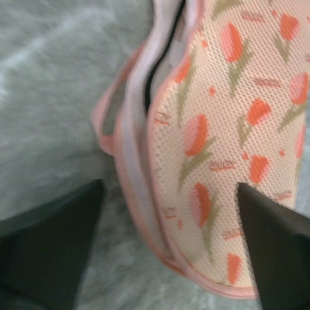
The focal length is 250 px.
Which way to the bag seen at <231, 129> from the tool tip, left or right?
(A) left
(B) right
(B)
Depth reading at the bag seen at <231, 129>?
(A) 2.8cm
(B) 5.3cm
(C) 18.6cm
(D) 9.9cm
(C)
